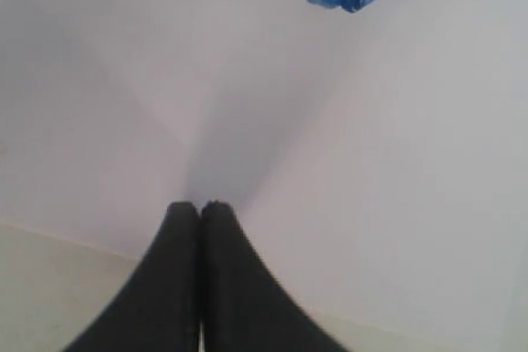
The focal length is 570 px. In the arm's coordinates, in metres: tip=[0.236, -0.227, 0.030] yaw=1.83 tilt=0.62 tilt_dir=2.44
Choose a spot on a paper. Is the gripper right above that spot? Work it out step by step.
Paper: at (112, 71)
Where the gripper would land: (174, 234)
Offset right in the image ≈ -0.015 m
Offset up in the image ≈ 0.036 m
Image right, in the arm's axes = (cos(yaw), sin(yaw)) = (cos(1.83), sin(1.83)) = (-0.256, 0.967)
Image up, in the arm's axes = (-sin(yaw), cos(yaw)) = (-0.967, -0.256)
Move = offset right × image right + offset up × image up = -0.015 × (-0.256, 0.967) + 0.036 × (-0.967, -0.256) = (-0.031, -0.024) m
Goal = tip + move = (0.236, -0.227) + (-0.031, -0.024) = (0.205, -0.251) m
Distance to move = √((-0.031)² + (-0.024)²) = 0.039 m
Lined up (within 0.02 m)? 0.039 ≥ 0.02, so no
